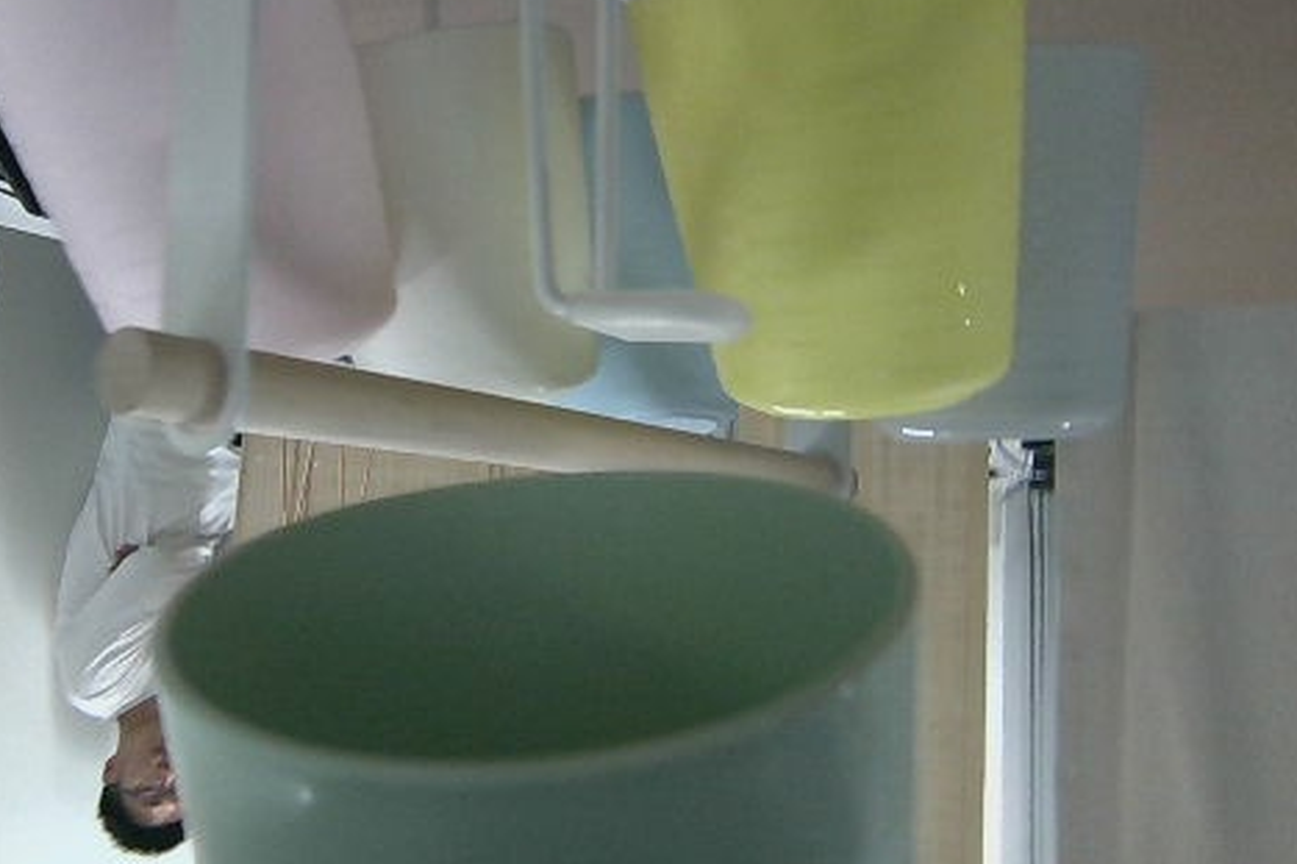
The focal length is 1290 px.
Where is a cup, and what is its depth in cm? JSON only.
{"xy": [531, 726], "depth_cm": 17.3}
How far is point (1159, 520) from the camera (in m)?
1.384
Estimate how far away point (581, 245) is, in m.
0.295
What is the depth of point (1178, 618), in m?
1.368
